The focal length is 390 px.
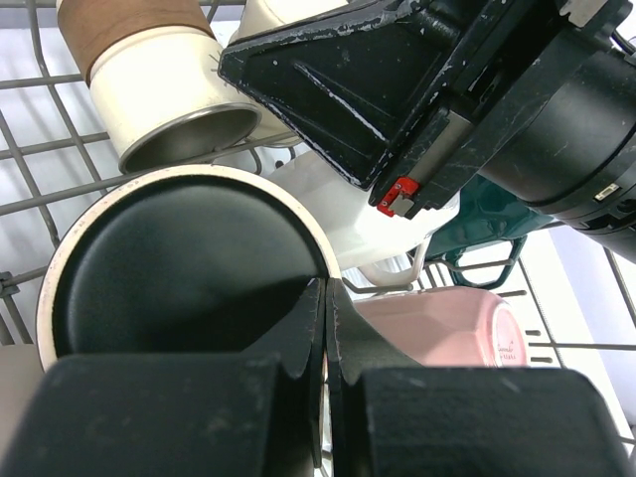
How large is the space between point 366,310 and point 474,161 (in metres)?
0.15

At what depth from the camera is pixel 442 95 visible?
0.407 ft

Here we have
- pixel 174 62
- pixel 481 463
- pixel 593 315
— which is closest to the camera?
pixel 481 463

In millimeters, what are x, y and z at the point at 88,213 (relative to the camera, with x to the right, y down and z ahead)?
(-73, -8, 121)

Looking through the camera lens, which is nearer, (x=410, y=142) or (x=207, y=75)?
(x=410, y=142)

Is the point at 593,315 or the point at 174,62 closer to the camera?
the point at 174,62

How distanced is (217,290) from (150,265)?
0.02 m

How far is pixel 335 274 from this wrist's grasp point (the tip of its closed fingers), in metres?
0.007

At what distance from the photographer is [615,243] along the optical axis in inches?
5.71

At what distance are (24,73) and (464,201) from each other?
293 millimetres

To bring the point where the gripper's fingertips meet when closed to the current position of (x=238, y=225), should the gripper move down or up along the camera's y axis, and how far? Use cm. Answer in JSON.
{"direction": "up", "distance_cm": 2.4}

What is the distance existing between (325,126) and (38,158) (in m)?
0.18

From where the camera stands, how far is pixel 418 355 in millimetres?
213

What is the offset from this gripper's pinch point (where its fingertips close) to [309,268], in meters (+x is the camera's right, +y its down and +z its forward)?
(-0.006, -0.008, -0.002)

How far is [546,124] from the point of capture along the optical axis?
121 millimetres

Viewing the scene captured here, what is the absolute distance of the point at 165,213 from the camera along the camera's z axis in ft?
0.43

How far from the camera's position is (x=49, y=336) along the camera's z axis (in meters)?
0.11

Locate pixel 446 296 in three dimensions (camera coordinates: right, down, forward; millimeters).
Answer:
(71, 33, 223)

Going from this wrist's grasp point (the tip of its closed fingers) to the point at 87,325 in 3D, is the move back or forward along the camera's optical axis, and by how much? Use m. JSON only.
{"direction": "back", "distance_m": 0.029}

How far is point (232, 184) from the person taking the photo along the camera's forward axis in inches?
5.52

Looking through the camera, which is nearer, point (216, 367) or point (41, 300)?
point (216, 367)

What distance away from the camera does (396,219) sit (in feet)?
0.65

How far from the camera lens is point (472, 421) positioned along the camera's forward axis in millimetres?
30

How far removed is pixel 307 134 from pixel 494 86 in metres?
0.07

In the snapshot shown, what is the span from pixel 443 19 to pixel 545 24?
1.09 inches

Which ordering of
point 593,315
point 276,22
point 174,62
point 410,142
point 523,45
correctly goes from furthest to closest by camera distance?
1. point 593,315
2. point 276,22
3. point 174,62
4. point 410,142
5. point 523,45

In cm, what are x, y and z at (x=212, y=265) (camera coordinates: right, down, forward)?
(-3.9, 0.9, 13.7)
